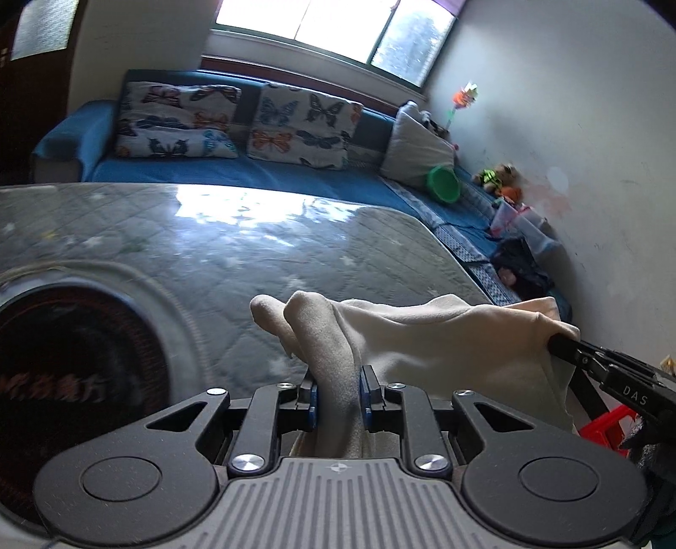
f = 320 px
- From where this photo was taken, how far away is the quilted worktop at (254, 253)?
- Approximately 369 mm.
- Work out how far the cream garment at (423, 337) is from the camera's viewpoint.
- Approximately 194 mm.
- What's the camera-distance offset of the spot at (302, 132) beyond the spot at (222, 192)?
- Approximately 1096 mm.
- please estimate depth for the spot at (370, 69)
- Approximately 2202 mm.
